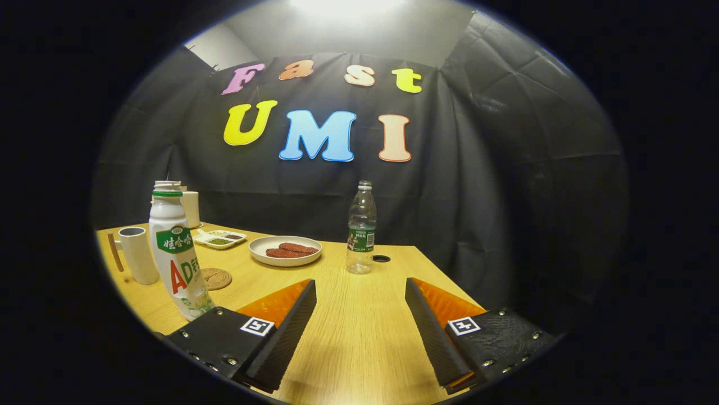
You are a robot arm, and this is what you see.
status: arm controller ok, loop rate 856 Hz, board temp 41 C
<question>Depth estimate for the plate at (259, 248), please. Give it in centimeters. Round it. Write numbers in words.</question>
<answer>Forty-three centimetres.</answer>
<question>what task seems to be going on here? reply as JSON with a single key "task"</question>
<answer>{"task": "tabletop manipulation with a two-finger gripper, nothing grasped yet"}</answer>
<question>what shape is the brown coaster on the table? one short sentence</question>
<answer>The brown coaster is round and flat.</answer>
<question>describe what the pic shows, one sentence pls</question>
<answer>A fisheye view of an open gripper over a wooden table with bottles, a mug and dishes, in front of a black cloth with colourful letters on it.</answer>
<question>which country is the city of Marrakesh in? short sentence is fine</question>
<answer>Marrakesh is in Morocco.</answer>
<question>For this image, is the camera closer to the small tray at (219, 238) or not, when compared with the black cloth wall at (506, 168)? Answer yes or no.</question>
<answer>Yes.</answer>
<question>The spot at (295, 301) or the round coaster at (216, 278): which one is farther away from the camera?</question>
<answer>The round coaster at (216, 278).</answer>
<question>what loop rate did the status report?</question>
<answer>856 Hz</answer>
